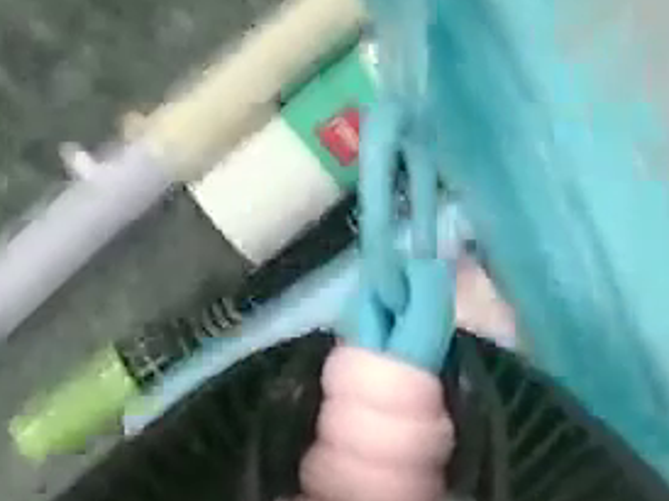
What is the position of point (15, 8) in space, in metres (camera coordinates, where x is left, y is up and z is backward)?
(0.059, 0.046, -0.213)

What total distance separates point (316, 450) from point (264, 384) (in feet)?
0.033

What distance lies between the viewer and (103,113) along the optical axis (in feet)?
0.706

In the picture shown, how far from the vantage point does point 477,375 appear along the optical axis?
0.124 meters

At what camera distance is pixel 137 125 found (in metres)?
0.209

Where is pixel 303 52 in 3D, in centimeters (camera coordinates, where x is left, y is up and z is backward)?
(0.6, 3.7, -20.8)

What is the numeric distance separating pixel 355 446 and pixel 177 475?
0.079 feet

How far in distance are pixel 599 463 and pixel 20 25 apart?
15.0 cm

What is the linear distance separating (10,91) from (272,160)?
0.174ft

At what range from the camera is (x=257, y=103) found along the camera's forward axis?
21.0 centimetres

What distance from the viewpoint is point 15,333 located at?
0.727 feet

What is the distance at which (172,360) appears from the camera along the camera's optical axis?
0.702 ft

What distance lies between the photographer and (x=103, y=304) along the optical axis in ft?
0.725

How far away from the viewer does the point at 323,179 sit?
20.0 centimetres

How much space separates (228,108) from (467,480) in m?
0.106

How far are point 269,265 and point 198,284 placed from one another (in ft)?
0.055

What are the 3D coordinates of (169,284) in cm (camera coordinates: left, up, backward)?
(3.2, -0.6, -22.0)

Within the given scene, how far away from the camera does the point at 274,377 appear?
0.407ft
